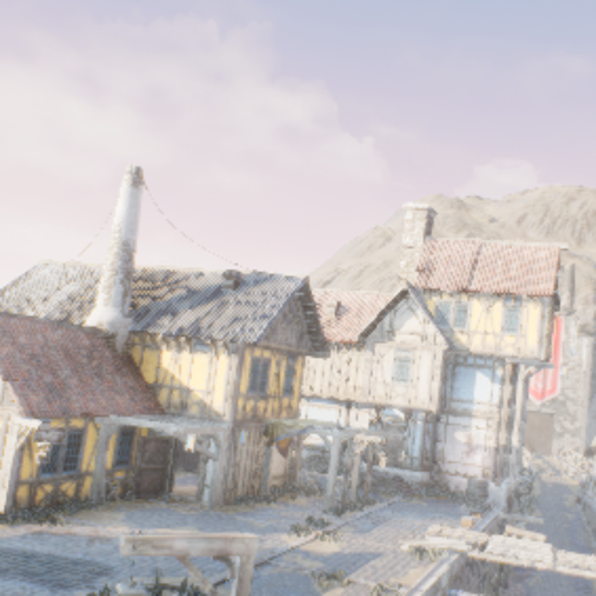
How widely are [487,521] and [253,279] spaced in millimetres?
13572

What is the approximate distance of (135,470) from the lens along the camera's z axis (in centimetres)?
2443

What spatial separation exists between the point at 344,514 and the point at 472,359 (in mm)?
11375

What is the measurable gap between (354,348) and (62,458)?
17342 millimetres

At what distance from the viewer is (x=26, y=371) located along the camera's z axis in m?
21.0

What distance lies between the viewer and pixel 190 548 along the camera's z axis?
7.65m

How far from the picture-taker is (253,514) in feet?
76.9

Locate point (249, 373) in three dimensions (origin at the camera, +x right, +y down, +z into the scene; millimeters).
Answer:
(-1649, 2896, 25436)

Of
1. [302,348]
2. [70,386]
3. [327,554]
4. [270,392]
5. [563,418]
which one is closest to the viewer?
[327,554]

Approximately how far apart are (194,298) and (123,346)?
3.32 meters

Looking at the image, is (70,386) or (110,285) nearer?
(70,386)

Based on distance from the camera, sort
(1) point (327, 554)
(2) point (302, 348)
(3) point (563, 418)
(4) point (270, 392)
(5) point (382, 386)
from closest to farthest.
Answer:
(1) point (327, 554), (4) point (270, 392), (2) point (302, 348), (5) point (382, 386), (3) point (563, 418)

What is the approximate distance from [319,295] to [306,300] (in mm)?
11028

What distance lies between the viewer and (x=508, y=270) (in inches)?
1284

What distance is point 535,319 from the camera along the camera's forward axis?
30.8m

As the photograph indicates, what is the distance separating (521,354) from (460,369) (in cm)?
317

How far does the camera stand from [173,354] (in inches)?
1017

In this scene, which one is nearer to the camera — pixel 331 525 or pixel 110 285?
pixel 331 525

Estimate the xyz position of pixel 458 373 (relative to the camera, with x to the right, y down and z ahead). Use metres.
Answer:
(8.06, 3.83, 32.56)

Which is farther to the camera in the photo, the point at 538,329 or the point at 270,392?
the point at 538,329

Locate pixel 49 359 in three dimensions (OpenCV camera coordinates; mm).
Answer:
(-7705, 2004, 22385)

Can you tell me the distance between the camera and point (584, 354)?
205 feet

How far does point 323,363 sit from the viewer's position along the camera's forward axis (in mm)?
36312
